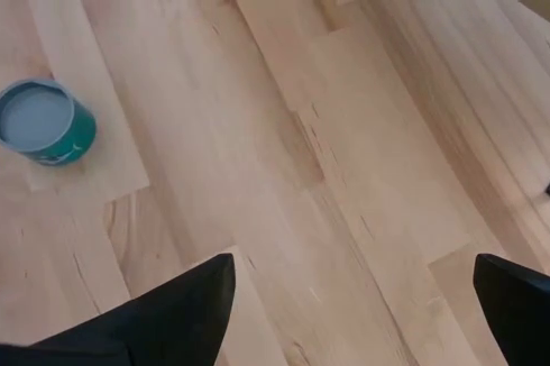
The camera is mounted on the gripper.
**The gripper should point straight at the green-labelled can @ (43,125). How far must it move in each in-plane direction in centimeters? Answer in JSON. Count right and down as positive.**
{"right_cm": -23.9, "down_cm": -1.5}

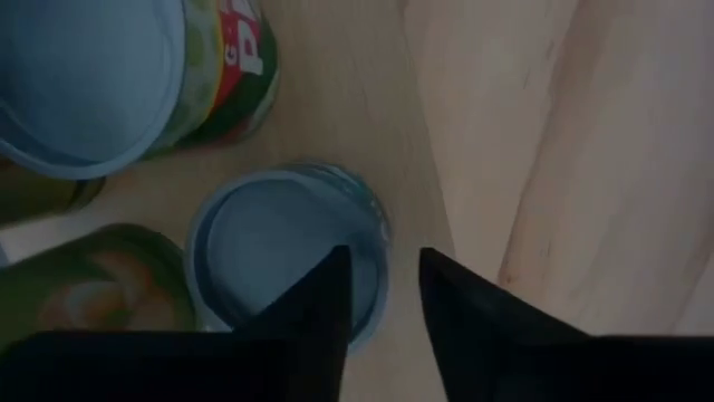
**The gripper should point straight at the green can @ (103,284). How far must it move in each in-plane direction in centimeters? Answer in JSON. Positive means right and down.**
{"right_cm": -8.9, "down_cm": 0.6}

